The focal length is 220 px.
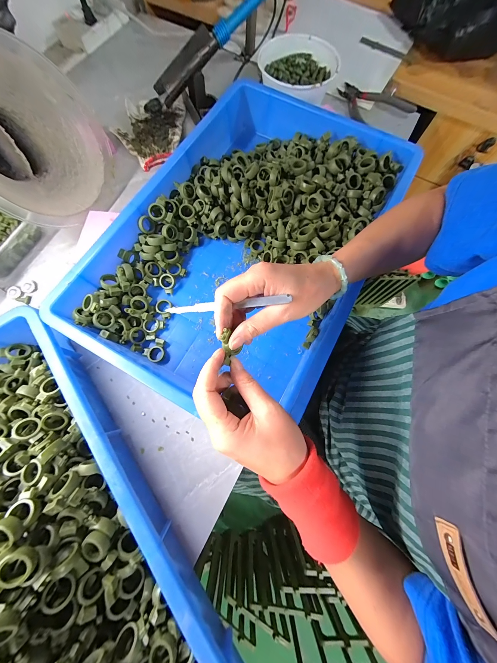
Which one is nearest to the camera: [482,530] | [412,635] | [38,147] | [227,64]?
[482,530]

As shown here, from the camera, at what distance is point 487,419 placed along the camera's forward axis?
0.157m

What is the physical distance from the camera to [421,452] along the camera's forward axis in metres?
0.192

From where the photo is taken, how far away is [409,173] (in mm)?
371

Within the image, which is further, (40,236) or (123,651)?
(40,236)

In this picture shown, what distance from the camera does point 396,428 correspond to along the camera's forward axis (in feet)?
0.866

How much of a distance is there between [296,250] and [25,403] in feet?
1.408

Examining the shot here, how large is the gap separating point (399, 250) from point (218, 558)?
3.690 ft

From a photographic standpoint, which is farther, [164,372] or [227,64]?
[227,64]

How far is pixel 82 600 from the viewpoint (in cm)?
22.3

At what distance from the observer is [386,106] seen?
1.745ft

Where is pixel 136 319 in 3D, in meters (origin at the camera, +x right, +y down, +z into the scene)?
(-0.183, -0.019, 0.362)

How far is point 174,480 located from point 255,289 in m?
0.299

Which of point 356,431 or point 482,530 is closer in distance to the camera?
point 482,530

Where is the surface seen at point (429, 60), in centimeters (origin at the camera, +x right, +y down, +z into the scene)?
(46.0, -68.7, 56.3)

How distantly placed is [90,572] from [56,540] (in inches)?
2.00

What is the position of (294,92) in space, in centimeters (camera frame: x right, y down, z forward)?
(9.2, -48.1, 44.7)

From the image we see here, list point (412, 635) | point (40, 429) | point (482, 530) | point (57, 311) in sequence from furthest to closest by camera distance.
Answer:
point (57, 311)
point (40, 429)
point (412, 635)
point (482, 530)

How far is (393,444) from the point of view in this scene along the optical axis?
0.272 meters

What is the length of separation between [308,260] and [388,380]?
20.9cm

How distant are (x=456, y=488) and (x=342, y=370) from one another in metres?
0.229

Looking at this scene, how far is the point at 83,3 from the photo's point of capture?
1.804 ft

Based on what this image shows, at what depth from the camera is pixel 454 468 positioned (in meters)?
0.166
